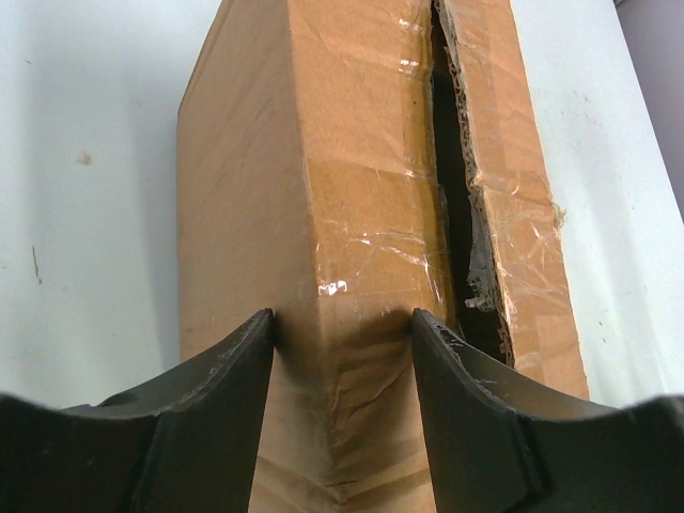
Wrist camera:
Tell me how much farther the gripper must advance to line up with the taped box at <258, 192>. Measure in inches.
It's 1.7 in.

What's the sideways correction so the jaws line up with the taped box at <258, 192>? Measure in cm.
Close to 3.2 cm to the left.

